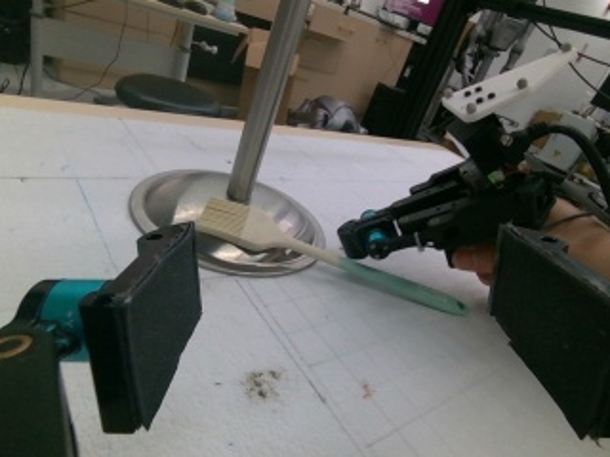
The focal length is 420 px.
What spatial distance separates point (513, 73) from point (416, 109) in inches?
53.45

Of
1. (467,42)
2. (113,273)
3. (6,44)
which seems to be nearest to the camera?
(113,273)

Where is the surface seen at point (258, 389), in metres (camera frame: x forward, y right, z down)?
(0.193, -0.022, 0.075)

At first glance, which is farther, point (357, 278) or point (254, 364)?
point (357, 278)

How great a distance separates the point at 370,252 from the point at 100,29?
2074mm

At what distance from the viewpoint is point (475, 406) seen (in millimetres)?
227

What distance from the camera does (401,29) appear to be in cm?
333.8

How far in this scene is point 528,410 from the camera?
238 millimetres

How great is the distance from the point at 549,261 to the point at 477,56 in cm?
386.2

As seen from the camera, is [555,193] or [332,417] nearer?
[332,417]

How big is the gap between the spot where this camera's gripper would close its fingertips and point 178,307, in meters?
0.05

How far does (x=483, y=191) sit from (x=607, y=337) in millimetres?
220

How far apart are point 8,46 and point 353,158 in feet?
6.54

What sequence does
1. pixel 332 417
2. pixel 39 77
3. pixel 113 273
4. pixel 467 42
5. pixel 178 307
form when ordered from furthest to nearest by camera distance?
pixel 467 42 > pixel 39 77 > pixel 113 273 > pixel 332 417 > pixel 178 307

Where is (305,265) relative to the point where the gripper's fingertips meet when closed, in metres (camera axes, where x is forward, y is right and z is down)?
(0.179, -0.009, 0.019)

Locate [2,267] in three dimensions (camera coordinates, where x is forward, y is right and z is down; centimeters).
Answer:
(20.7, -15.2, 2.0)

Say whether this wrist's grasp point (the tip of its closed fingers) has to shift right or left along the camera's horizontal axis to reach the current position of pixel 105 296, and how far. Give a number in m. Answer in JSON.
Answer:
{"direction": "left", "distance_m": 0.041}

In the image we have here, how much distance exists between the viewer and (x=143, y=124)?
42.4 centimetres

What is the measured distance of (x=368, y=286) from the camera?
0.973 ft

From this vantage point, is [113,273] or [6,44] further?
[6,44]

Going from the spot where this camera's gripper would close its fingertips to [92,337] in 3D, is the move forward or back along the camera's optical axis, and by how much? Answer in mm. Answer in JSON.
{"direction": "back", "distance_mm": 50}

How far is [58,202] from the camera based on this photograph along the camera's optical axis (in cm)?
26.7

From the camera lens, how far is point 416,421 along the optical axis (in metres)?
0.20

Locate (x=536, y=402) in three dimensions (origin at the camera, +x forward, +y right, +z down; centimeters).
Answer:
(24.5, 13.8, 10.4)

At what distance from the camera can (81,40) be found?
5.561 ft

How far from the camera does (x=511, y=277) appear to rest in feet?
0.30

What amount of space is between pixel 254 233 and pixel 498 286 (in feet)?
0.63
